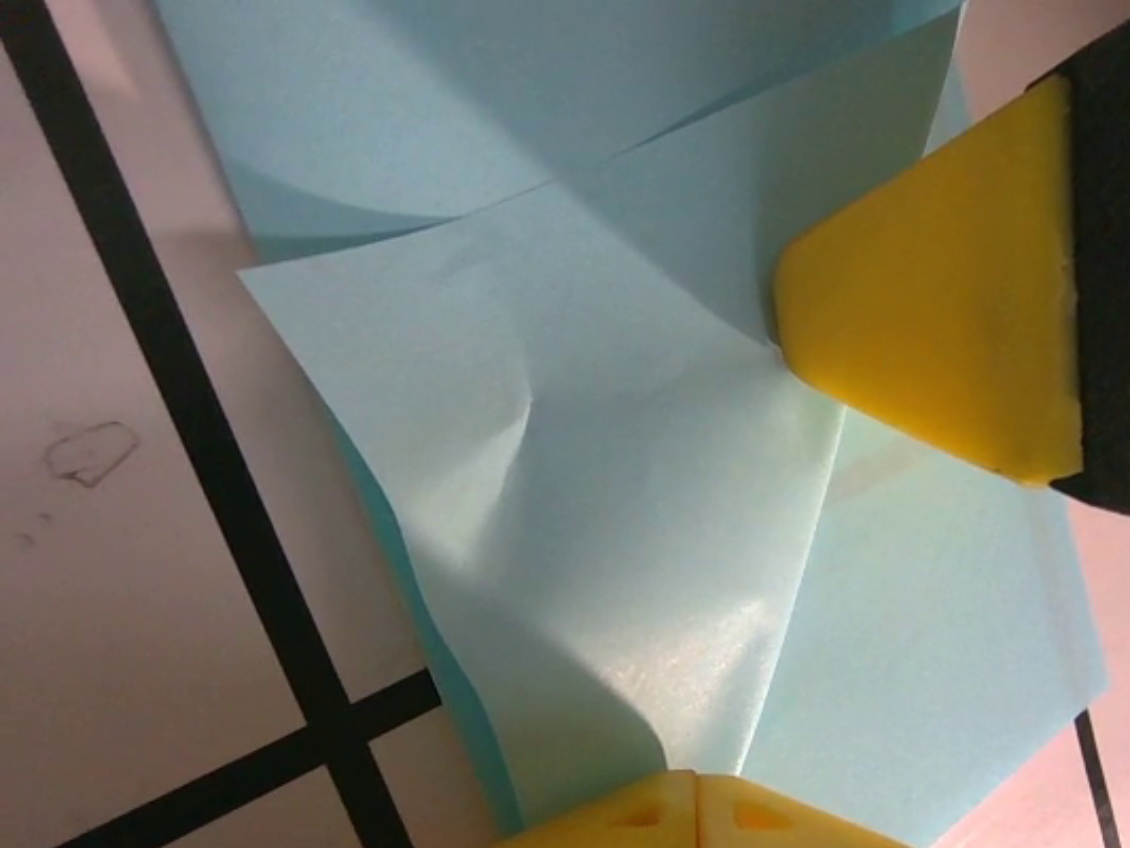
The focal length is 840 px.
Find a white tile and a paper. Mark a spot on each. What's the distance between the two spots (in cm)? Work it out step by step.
White tile: pixel (143, 679), depth ~ 6.9 cm
Paper: pixel (562, 393), depth ~ 8.8 cm
Gap across the image ~ 4.2 cm
Depth gap = 8.8 - 6.9 = 1.9 cm
Straight-line distance = sqrt(gap across the image**2 + depth gap**2) = sqrt(4.2**2 + 1.9**2) = 4.6 cm
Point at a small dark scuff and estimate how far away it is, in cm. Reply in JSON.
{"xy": [96, 450], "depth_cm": 6.7}
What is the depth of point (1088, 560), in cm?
13.5
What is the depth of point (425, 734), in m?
0.081
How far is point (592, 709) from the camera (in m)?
0.090
